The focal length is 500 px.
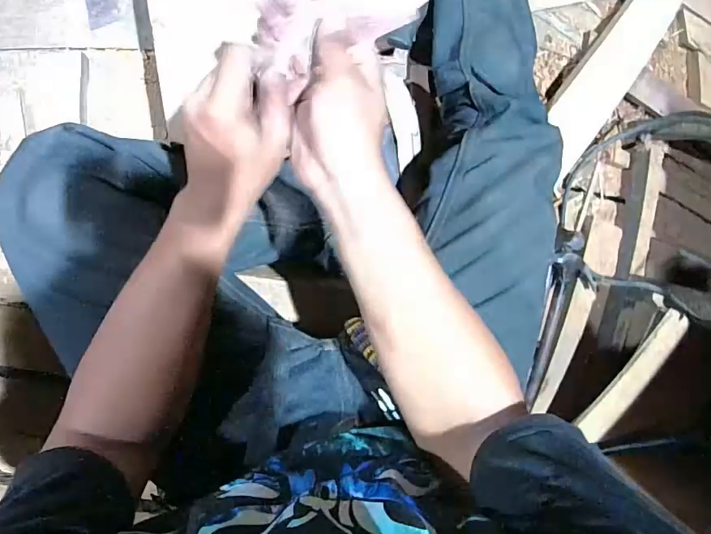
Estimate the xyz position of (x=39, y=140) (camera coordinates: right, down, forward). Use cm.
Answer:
(-25.6, -10.7, 34.0)

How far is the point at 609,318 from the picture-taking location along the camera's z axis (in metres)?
0.793

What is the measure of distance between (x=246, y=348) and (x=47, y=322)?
185 millimetres

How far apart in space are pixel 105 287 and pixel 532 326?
43.5cm

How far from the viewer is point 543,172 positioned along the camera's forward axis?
518mm

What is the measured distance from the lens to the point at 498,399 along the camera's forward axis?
1.172 ft

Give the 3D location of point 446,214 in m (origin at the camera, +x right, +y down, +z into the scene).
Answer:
(0.096, -0.054, 0.512)

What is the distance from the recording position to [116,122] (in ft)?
1.957

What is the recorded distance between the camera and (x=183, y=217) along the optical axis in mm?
342

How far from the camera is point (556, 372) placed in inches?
31.98

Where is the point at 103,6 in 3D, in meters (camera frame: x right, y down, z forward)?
(-0.335, -0.370, 0.558)

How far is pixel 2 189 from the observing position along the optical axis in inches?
13.56

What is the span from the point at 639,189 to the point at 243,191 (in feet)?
2.430

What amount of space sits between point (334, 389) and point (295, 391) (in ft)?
0.125

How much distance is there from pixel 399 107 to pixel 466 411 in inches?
15.00

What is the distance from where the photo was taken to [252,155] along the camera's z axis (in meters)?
0.320

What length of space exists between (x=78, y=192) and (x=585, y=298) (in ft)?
2.540

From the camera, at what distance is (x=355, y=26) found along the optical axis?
0.325 m
